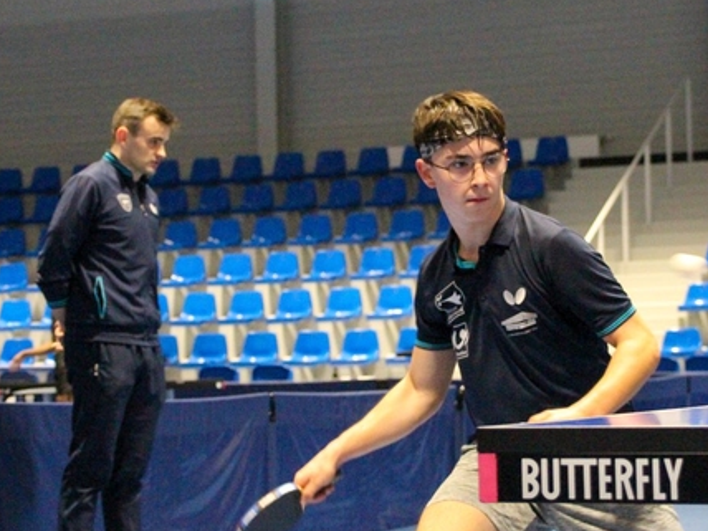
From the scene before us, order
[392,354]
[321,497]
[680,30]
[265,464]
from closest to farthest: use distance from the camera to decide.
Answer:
[321,497], [265,464], [392,354], [680,30]

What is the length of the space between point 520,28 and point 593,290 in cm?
1729

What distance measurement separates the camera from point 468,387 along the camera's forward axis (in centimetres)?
337

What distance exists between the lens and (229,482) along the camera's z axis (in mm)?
8102

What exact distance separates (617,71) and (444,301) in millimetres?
16779

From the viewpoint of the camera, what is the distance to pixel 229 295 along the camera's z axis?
17495 mm

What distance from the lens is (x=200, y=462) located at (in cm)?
790

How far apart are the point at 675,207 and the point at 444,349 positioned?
48.9ft

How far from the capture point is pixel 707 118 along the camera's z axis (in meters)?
19.2

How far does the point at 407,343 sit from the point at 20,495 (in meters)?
8.74

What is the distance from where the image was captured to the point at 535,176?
58.7 ft

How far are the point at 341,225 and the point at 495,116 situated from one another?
15.7 m

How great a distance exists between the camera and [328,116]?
68.8 feet

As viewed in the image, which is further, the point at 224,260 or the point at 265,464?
the point at 224,260

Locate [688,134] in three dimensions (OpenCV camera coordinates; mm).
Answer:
(3895, -1520, 18194)

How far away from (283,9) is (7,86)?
434 cm

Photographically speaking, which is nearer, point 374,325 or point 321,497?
point 321,497

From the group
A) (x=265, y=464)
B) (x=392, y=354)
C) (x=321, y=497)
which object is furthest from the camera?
(x=392, y=354)

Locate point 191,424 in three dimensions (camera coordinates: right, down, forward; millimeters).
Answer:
(-806, 786, 7883)

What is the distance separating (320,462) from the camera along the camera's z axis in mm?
3216

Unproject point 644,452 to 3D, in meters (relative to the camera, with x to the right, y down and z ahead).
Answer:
(0.41, 0.27, 2.24)

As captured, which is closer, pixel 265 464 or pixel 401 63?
pixel 265 464

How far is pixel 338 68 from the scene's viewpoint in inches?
825
